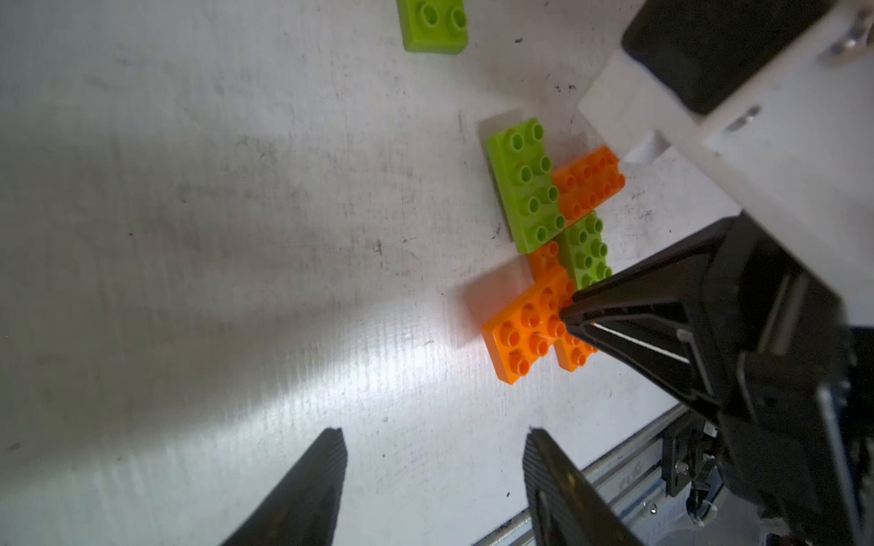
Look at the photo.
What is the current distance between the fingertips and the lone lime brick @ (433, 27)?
I'd put it at 15.8cm.
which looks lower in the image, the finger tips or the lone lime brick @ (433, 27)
The finger tips are lower in the image.
